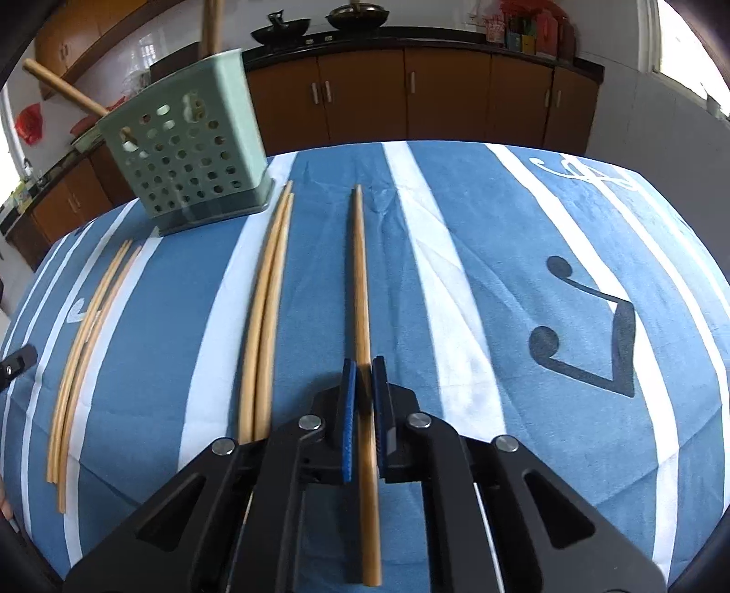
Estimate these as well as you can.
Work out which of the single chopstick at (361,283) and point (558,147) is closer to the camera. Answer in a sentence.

That's the single chopstick at (361,283).

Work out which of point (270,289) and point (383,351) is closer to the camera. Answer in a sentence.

That's point (383,351).

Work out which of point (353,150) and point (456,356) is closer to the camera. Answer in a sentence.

That's point (456,356).

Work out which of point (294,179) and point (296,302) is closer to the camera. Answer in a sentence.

That's point (296,302).

